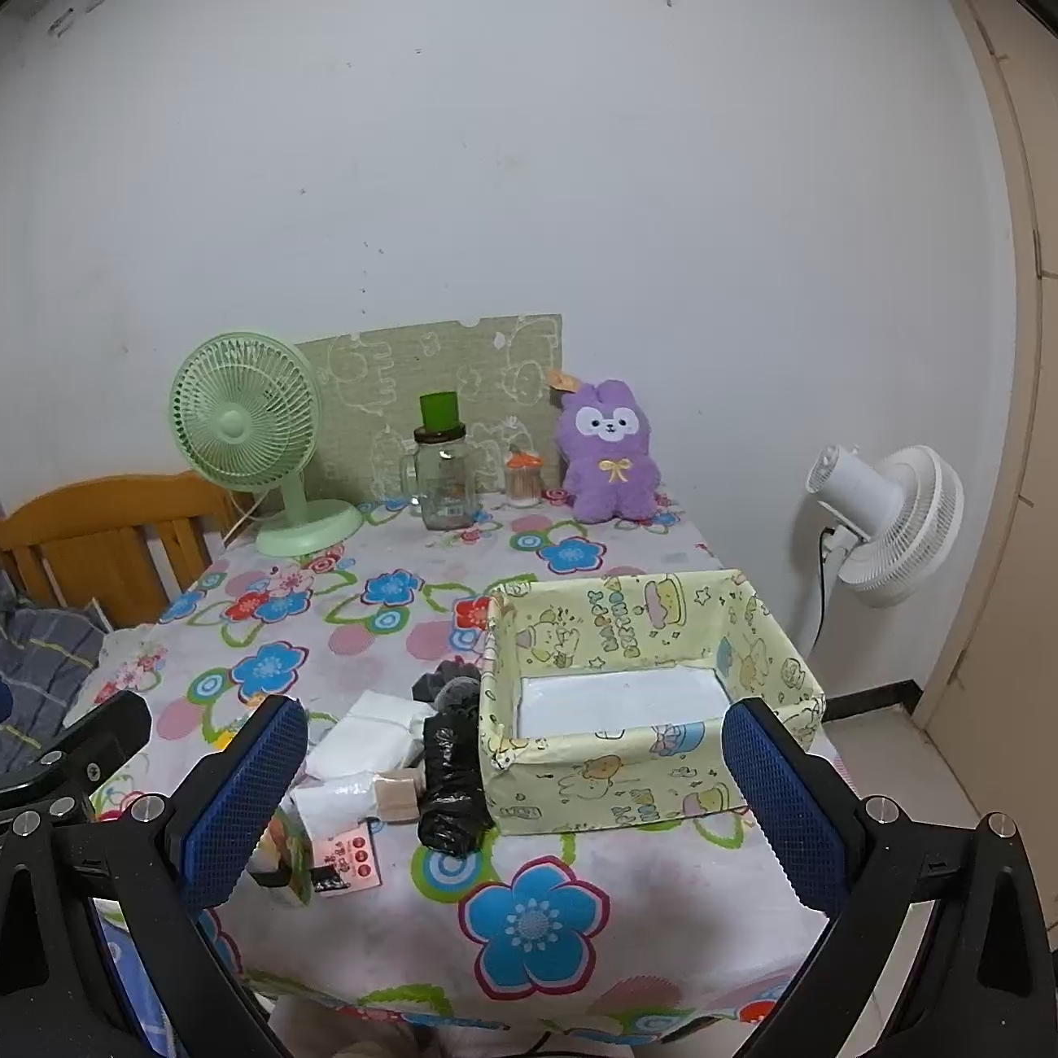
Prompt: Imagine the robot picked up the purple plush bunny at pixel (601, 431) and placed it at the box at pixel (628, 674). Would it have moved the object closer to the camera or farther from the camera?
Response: closer

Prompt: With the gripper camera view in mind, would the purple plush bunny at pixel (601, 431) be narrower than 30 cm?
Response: yes

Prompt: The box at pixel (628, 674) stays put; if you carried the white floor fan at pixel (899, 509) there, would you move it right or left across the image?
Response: left

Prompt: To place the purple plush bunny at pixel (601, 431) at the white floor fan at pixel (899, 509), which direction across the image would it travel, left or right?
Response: right

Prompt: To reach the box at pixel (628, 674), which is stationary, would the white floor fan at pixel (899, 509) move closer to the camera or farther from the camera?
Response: closer

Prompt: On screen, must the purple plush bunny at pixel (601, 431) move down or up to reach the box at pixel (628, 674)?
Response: down

